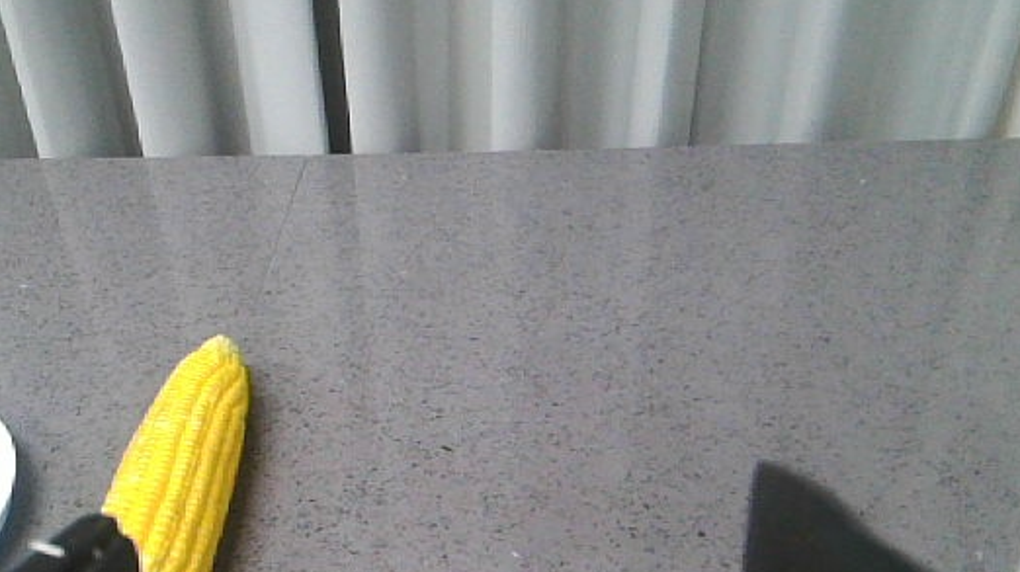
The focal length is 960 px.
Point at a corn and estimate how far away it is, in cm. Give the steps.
Location: (169, 496)
Endpoints: (120, 465), (231, 495)
Size in pixels = sqrt((231 - 120)^2 + (495 - 465)^2) = 115 px
True size ≈ 4.8 cm
Depth = focal length * true size / size in pixels = 960 * 4.8 / 115 = 40.1 cm
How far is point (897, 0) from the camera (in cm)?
74.3
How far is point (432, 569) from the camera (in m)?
0.41
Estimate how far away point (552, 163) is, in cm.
76.2
